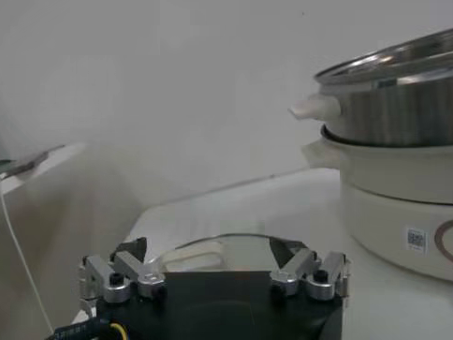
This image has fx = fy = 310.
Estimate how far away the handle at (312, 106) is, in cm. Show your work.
Real size ≈ 5.1 cm
Edges: (294, 106), (340, 108)
Size in pixels = √((340 − 294)² + (108 − 106)²) = 46 px
Depth = focal length × real size ÷ size in pixels = 310 × 5.1 ÷ 46 = 34.4 cm
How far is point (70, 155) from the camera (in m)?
0.59
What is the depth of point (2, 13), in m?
0.69
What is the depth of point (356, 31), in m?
0.61
